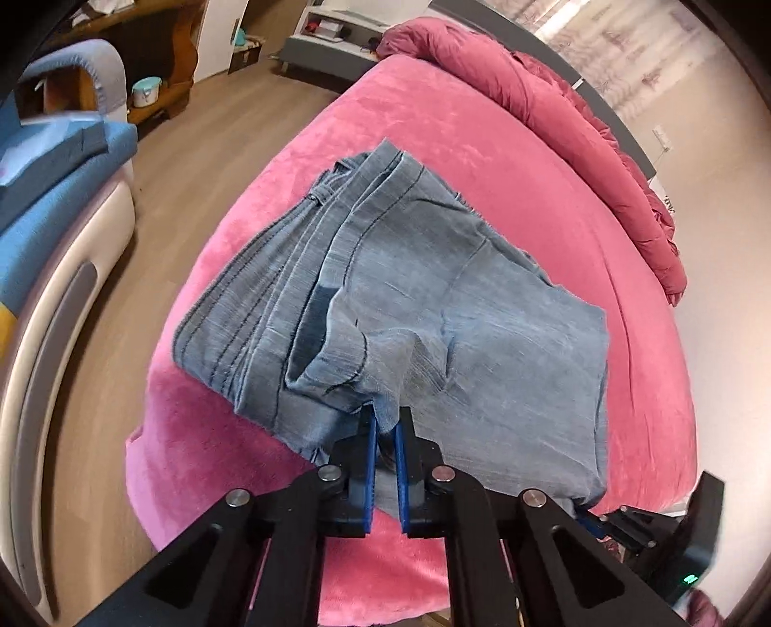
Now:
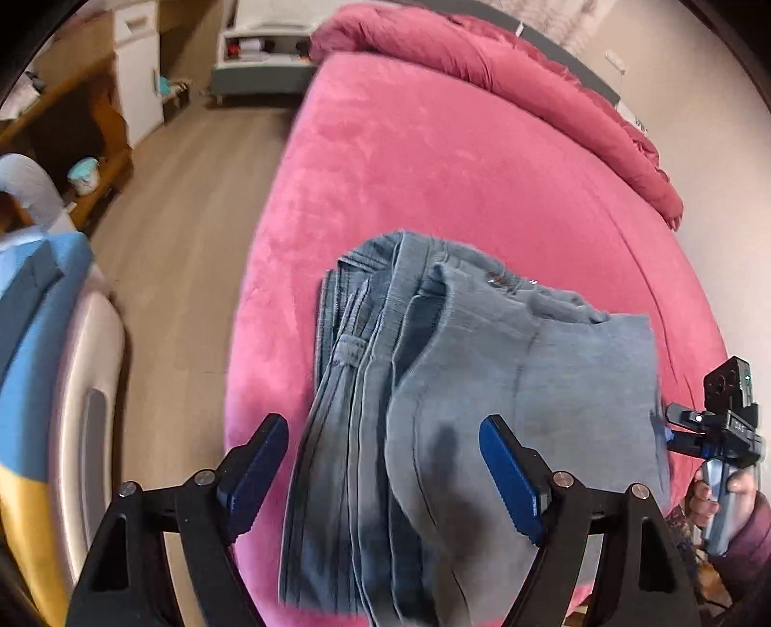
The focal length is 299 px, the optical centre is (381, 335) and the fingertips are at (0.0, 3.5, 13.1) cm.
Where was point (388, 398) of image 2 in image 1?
[339, 228]
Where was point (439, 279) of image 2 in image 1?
[399, 159]
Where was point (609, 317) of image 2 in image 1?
[564, 290]
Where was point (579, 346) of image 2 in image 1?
[525, 289]
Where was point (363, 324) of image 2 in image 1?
[338, 185]
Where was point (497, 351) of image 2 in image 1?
[438, 237]
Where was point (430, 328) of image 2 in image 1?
[380, 182]
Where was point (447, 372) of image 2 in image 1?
[388, 226]
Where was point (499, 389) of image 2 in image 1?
[434, 273]
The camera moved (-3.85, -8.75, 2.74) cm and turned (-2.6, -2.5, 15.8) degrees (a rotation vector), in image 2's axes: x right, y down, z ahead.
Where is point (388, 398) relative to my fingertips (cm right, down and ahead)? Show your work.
Match in image 1: (339, 228)
Lens distortion: small
Without the rotation = (339, 228) rotated by (2.6, 2.5, -15.8) degrees = (322, 227)
Shift in y = 227 - 398 = -171 px
Pixels from centre = 227 - 335 = -108 px
Depth = (focal length · move down - pixels from centre · move ahead) / shift = (299 · (-8.75) - (-108) · 2.74) / (-171) = (-2616.25 - (-295.92)) / (-171) = -2320.33 / (-171) = 13.6 cm
Right of the camera = (x - centre x) · depth / focal length = (388 - 381) · 13.6 / 299 = 0.3 cm
Down from the camera = (y - centre y) · depth / focal length = (398 - 335) · 13.6 / 299 = 2.9 cm
Offset = (right, down, depth) - fingertips = (0.3, 2.9, 13.6) - (0.0, 3.5, 13.1) = (0.3, -0.6, 0.5) cm
Is that point where the fingertips would close? maybe
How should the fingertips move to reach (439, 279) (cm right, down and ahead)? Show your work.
Match in image 1: (399, 159)
Lens distortion: too large to triangulate
Depth by eye ≈ 14.4 cm
Right of the camera = (x - centre x) · depth / focal length = (439 - 381) · 14.4 / 299 = 2.8 cm
Down from the camera = (y - centre y) · depth / focal length = (279 - 335) · 14.4 / 299 = -2.7 cm
Offset = (right, down, depth) - fingertips = (2.8, -2.7, 14.4) - (0.0, 3.5, 13.1) = (2.8, -6.2, 1.3) cm
Is that point where the fingertips would close? no
